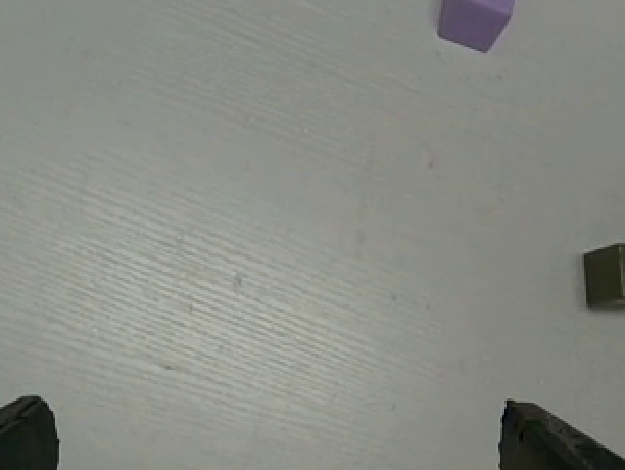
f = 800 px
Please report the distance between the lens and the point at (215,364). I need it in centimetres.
around 36.7 centimeters

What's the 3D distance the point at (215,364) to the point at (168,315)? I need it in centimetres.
around 3.1 centimeters

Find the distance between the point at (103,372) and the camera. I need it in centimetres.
around 35.2 centimeters

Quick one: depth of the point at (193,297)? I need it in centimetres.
around 37.1 centimeters

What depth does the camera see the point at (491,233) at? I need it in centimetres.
around 42.4 centimeters

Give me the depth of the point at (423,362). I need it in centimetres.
around 39.7 centimeters

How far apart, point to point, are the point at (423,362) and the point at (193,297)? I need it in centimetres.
around 11.9 centimeters

